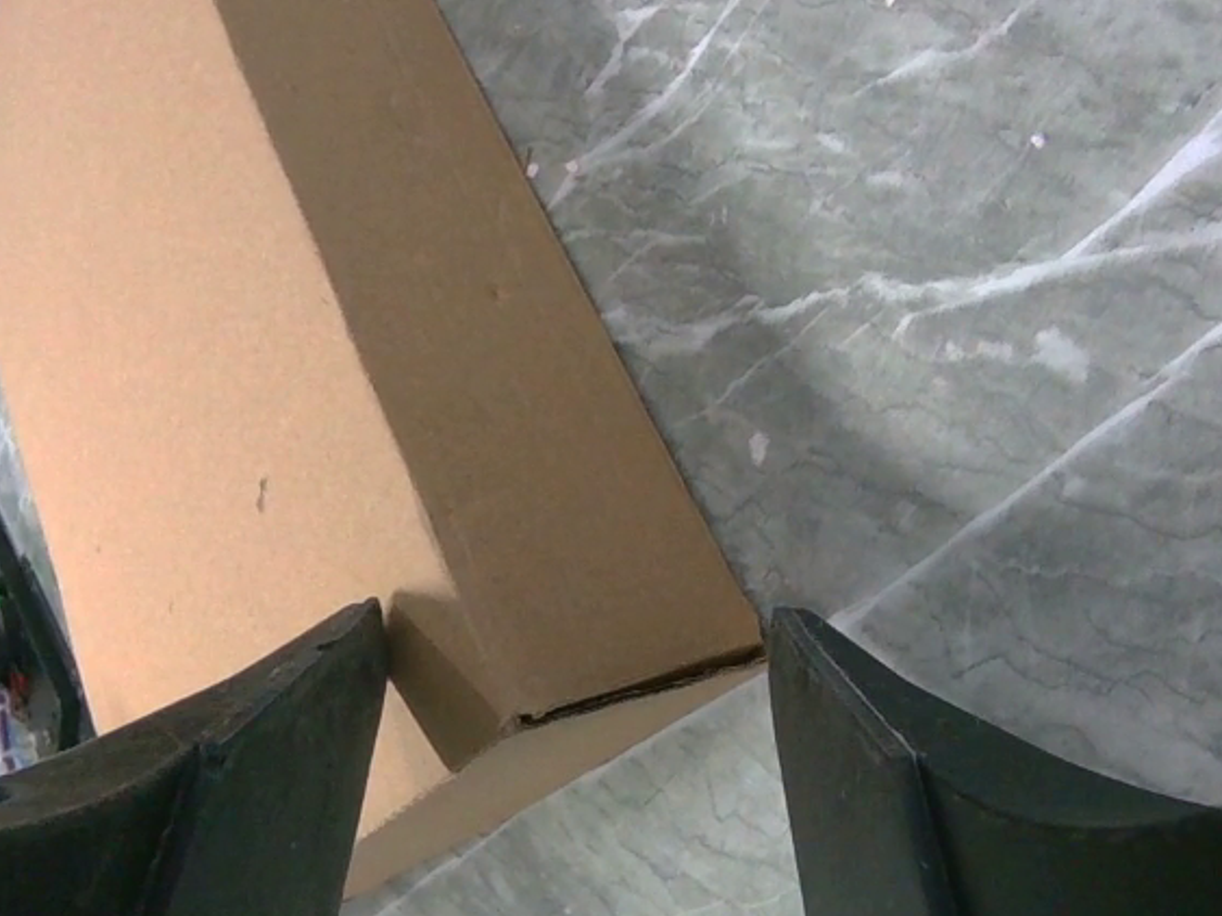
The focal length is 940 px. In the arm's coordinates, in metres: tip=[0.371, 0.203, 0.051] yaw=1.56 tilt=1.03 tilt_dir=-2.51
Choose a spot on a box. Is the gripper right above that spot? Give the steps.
Box: at (322, 402)
Going straight down, the gripper lands at: (582, 626)
Error right in the picture ≈ -0.035 m
Error up in the picture ≈ 0.036 m
Picture right, in the arm's axes = (cos(yaw), sin(yaw)) = (cos(1.56), sin(1.56)) = (0.011, 1.000)
Picture up, in the arm's axes = (-sin(yaw), cos(yaw)) = (-1.000, 0.011)
Move = error right * picture right + error up * picture up = -0.035 * (0.011, 1.000) + 0.036 * (-1.000, 0.011) = (-0.036, -0.035) m
Goal = tip + move = (0.371, 0.203) + (-0.036, -0.035) = (0.335, 0.168) m
Length of the move = sqrt((-0.036)^2 + (-0.035)^2) = 0.050 m
Lined up (within 0.02 m)? 0.050 >= 0.02, so no
